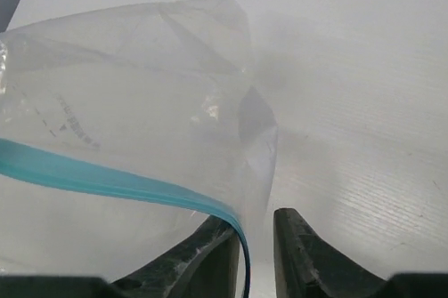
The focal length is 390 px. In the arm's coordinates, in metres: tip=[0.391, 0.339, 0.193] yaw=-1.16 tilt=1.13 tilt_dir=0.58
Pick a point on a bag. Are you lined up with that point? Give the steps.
Bag: pixel (130, 70)
Going straight down, the gripper lands at: (330, 236)
Offset right in the image ≈ -0.120 m
Offset up in the image ≈ 0.111 m
Image right, in the arm's axes = (cos(yaw), sin(yaw)) = (cos(-1.16), sin(-1.16)) = (0.399, -0.917)
Image up, in the arm's axes = (-sin(yaw), cos(yaw)) = (0.917, 0.399)
Move = offset right · image right + offset up · image up = -0.120 · (0.399, -0.917) + 0.111 · (0.917, 0.399) = (0.054, 0.154) m
Goal = tip + move = (0.391, 0.339) + (0.054, 0.154) = (0.445, 0.493) m
Distance to move = √(0.054² + 0.154²) = 0.163 m
Lined up (within 0.02 m)? 0.163 ≥ 0.02, so no
